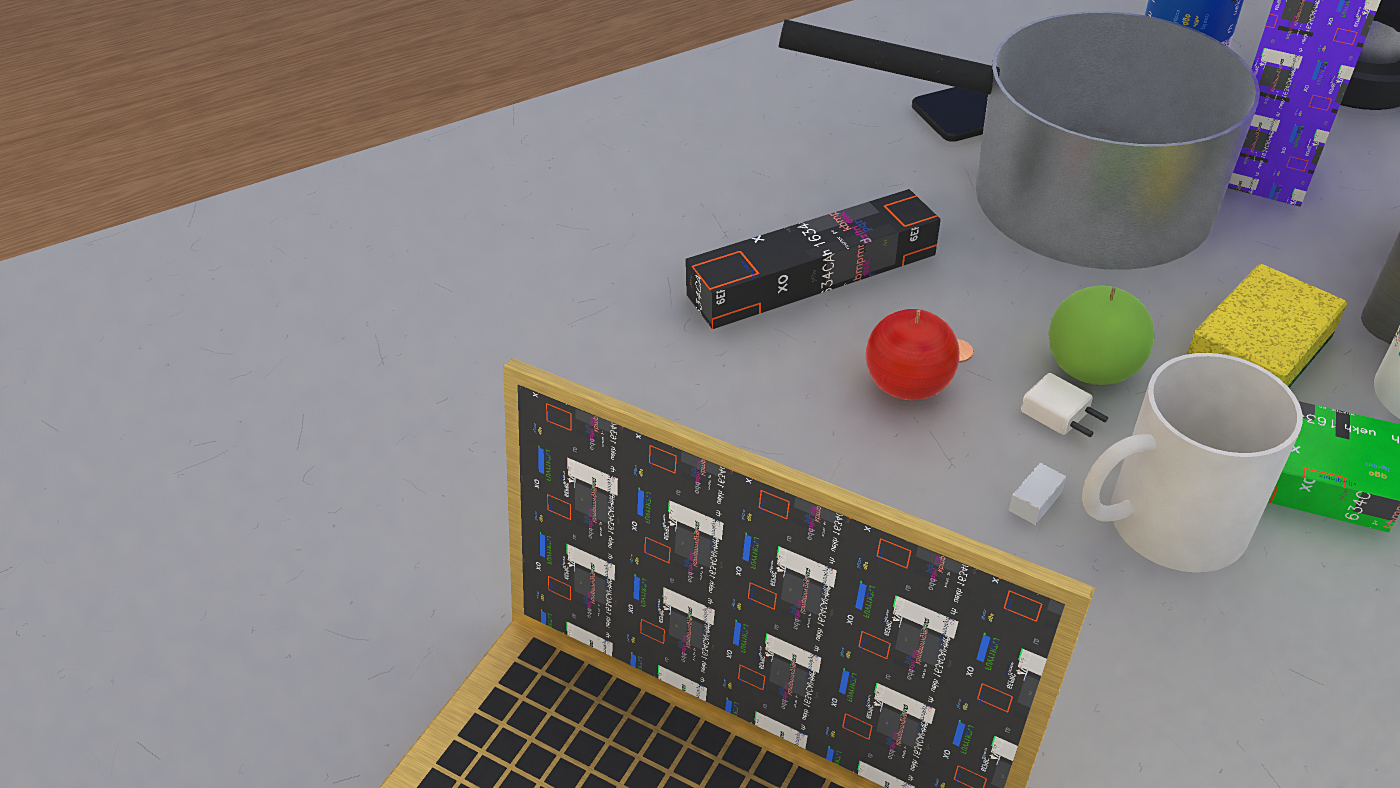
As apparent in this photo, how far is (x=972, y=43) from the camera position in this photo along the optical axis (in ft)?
4.088

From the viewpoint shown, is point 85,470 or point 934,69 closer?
point 85,470

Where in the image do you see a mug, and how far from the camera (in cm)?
[1191, 481], 73.3 cm

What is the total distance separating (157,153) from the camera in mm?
2504

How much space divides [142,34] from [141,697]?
250.8 cm

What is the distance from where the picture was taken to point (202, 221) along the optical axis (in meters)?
1.054

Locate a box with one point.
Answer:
[810, 257]

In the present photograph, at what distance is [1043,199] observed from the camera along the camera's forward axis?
97.5cm

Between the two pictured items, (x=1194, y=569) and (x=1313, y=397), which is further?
(x=1313, y=397)

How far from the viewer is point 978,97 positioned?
1.160 meters

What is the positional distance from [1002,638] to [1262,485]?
0.256 meters

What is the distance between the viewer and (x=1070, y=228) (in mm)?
977

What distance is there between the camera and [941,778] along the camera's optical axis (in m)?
0.636

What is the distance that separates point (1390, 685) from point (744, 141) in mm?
663

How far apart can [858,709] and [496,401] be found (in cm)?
37.4

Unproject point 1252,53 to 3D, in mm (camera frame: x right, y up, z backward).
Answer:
(532, 328, -1226)

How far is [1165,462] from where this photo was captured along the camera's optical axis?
29.11 inches

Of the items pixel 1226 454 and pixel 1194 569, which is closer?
pixel 1226 454

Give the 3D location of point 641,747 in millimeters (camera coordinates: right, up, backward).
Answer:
(-32, -191, -687)
